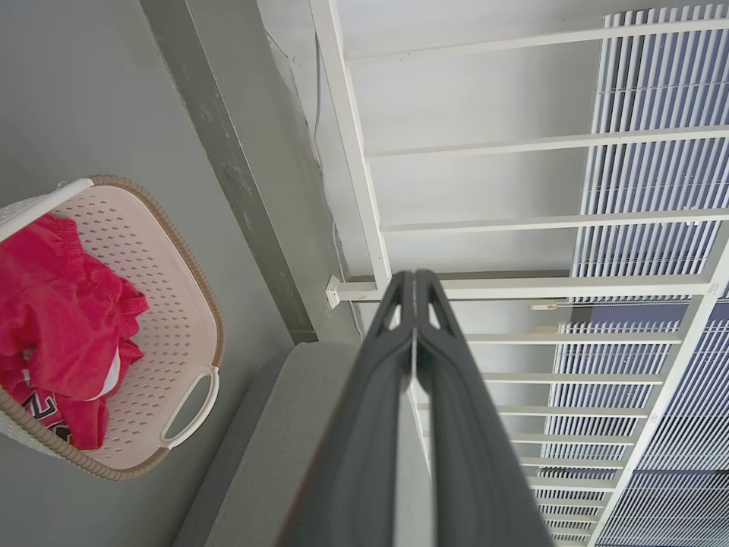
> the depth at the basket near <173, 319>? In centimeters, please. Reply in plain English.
Measured from the camera, the basket near <173, 319> is 52.3 cm away.
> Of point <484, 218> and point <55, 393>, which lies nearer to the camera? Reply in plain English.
When point <484, 218> and point <55, 393> are compared by distance to the camera, the closer is point <55, 393>.
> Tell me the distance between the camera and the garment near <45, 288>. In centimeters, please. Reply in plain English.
Seen from the camera, the garment near <45, 288> lies at a depth of 35.1 cm.
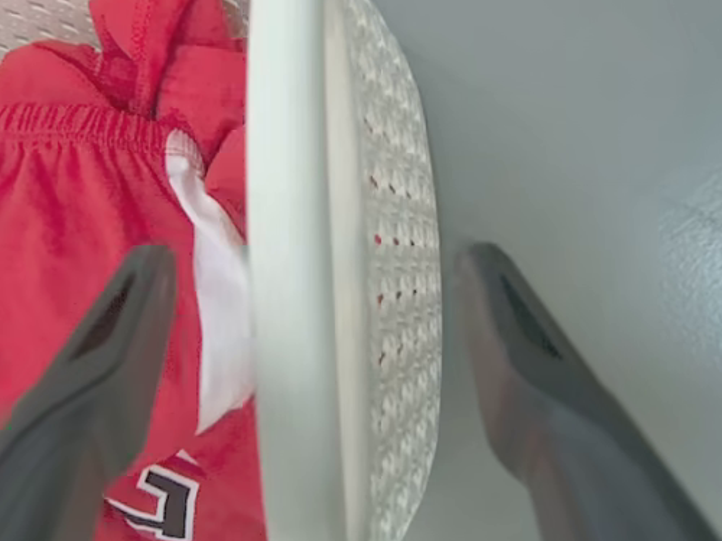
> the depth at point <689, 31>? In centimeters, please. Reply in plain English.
Measured from the camera, point <689, 31> is 20.2 cm away.
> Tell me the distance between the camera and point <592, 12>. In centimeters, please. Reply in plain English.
Seen from the camera, point <592, 12> lies at a depth of 21.1 cm.
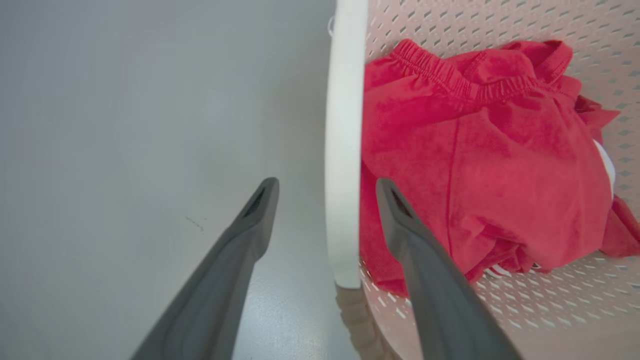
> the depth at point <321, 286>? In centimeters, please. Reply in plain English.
Measured from the camera, point <321, 286> is 22.7 cm away.
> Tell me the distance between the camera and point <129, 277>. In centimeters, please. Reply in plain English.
Seen from the camera, point <129, 277> lies at a depth of 21.3 cm.
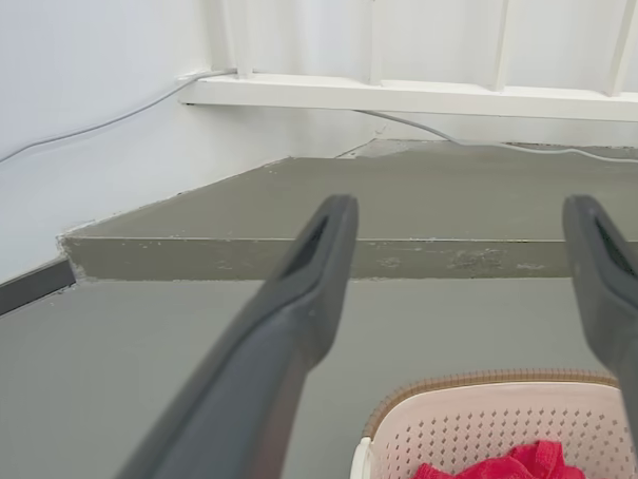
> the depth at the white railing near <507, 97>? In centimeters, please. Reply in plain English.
Measured from the camera, the white railing near <507, 97> is 72.1 cm away.
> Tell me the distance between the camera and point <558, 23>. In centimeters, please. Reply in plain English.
Seen from the camera, point <558, 23> lies at a depth of 86.8 cm.
